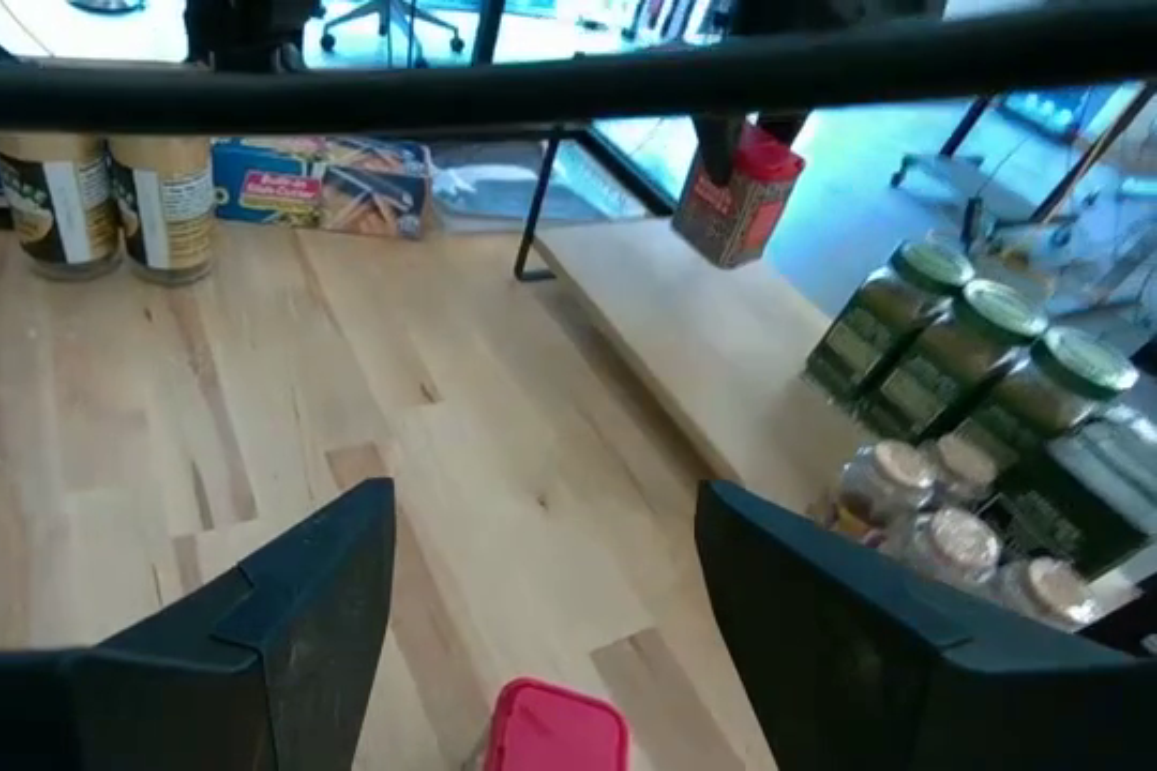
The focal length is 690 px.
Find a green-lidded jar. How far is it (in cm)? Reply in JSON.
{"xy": [903, 298], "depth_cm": 41.0}
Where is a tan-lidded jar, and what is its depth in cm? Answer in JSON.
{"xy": [159, 163], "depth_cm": 41.2}
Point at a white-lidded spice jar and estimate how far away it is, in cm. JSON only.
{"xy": [54, 163], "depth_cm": 40.1}
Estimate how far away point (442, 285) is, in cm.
54.3
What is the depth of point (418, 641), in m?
0.333
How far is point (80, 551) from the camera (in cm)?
32.8
